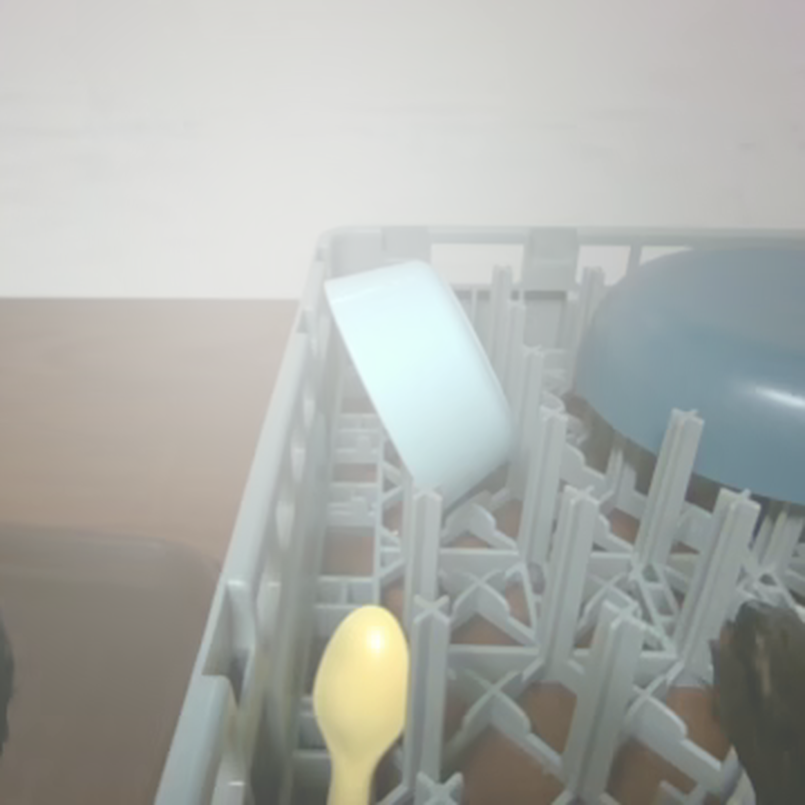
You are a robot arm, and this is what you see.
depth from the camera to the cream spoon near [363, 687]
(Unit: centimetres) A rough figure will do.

around 23 centimeters

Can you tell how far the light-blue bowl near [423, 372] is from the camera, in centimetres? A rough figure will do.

around 29 centimeters

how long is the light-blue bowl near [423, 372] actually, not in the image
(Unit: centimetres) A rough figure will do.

around 10 centimeters

